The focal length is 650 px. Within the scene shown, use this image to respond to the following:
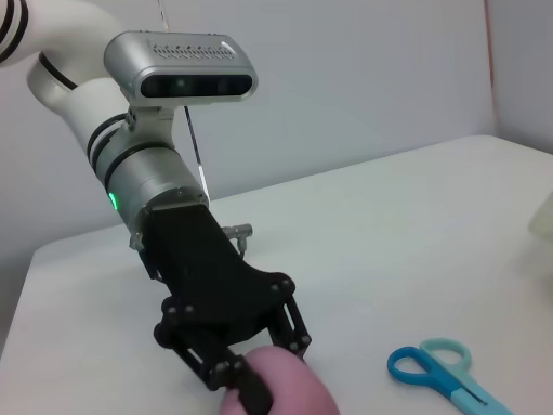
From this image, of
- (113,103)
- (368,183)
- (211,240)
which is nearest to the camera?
(211,240)

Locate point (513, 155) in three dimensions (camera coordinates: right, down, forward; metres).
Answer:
(0.281, -0.062, 0.782)

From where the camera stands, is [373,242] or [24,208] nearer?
[373,242]

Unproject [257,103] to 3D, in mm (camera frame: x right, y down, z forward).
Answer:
(-24, -130, 813)

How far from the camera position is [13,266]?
2.636 ft

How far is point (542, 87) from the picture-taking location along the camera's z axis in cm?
76.5

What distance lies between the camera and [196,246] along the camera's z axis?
40.2cm

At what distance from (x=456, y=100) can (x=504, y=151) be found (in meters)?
0.107

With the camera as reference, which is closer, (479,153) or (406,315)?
(406,315)

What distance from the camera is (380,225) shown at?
649 mm

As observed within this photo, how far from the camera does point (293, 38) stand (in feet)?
2.620

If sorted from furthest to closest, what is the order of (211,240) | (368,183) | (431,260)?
(368,183) > (431,260) > (211,240)

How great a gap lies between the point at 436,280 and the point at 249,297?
0.202 m

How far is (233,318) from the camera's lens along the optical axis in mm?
366

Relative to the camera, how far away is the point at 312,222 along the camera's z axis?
0.692 m

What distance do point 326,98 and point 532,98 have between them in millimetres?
248

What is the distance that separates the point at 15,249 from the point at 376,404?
0.556 m

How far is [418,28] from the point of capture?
83.0cm

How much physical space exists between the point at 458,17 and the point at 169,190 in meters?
0.558

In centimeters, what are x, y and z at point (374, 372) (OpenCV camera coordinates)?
(6.3, 10.5, 42.3)

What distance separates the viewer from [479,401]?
1.210 ft

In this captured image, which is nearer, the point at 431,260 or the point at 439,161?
the point at 431,260

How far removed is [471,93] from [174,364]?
0.582 meters
